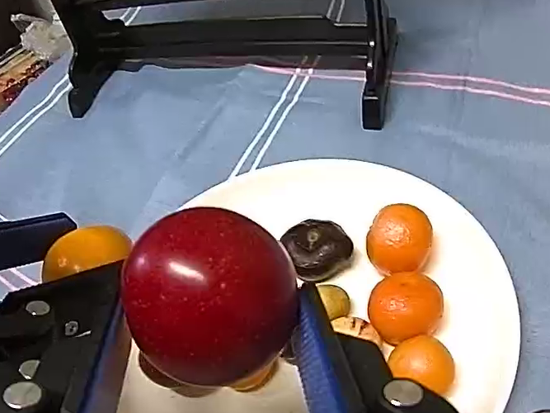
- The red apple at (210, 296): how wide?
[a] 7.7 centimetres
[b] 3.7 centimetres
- [b] 3.7 centimetres
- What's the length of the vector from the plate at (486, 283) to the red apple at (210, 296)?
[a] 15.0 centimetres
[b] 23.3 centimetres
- [b] 23.3 centimetres
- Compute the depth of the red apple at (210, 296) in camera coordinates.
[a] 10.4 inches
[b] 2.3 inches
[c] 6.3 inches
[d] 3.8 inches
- [d] 3.8 inches
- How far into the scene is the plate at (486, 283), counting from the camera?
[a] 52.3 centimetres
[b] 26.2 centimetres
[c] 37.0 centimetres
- [b] 26.2 centimetres
